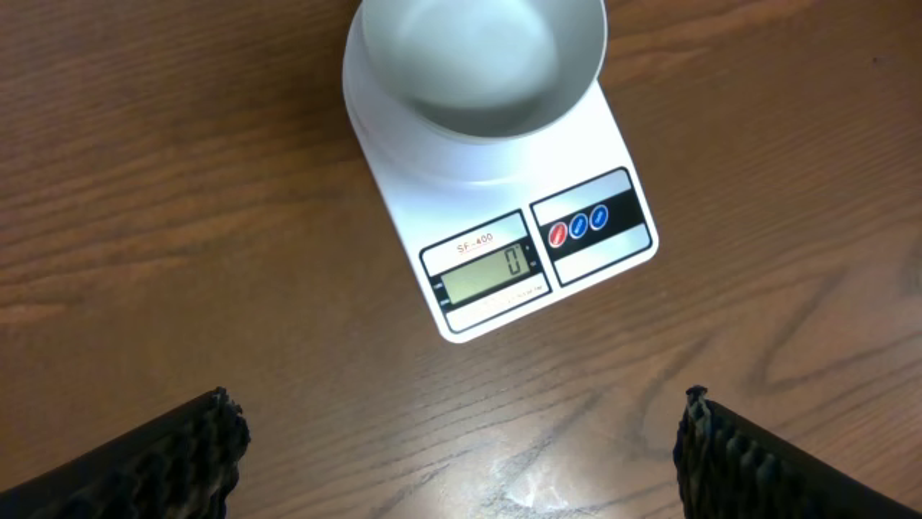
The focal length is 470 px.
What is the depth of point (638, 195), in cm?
29.6
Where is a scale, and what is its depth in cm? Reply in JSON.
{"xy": [523, 221], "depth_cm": 28.5}
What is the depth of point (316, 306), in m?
0.289
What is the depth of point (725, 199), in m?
0.323
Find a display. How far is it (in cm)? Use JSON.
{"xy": [500, 265], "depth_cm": 28.5}
